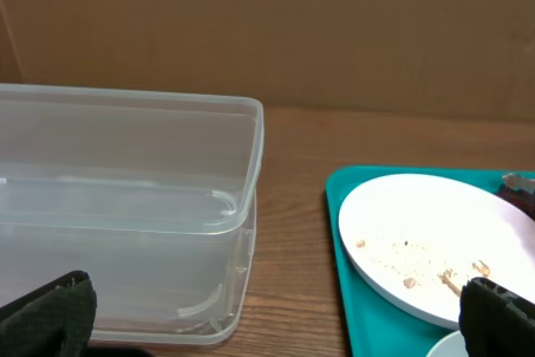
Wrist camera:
How far is the plate at <424, 225> in front of your fingers, counting only the gripper's forward direction? -> 23.1 centimetres ahead.
The teal tray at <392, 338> sideways from the fingers: how far? -> Just about 8.0 centimetres to the right.
what's the side-to-side gap from the fingers to the plate at <424, 225> -> Just about 13.9 centimetres to the right.
How far in front of the end effector tip, along its axis, is the teal tray? -> Still 11.4 centimetres.
